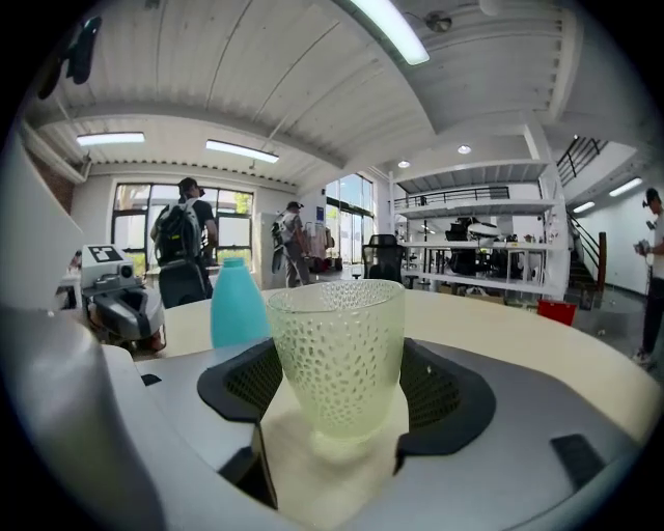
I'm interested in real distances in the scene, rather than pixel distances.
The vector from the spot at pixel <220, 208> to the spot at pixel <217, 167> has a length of 3.4 feet.
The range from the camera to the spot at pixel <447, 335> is 0.8 feet.
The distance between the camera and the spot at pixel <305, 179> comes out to 13.4 feet.
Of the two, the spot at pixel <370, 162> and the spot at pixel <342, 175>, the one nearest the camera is the spot at pixel <370, 162>.
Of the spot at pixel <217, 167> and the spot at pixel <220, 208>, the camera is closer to the spot at pixel <217, 167>.
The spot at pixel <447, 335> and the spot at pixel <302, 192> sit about 16.0 feet from each other.
